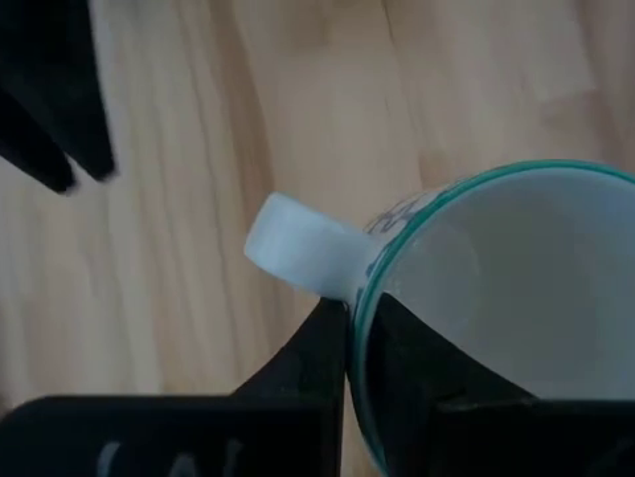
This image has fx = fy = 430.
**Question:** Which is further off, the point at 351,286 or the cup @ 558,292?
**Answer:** the cup @ 558,292

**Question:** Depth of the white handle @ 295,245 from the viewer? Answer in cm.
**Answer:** roughly 11.2 centimetres

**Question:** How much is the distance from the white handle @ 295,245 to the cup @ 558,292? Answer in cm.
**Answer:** roughly 9.4 centimetres

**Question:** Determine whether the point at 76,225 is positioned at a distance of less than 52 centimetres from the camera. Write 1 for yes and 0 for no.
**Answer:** 1

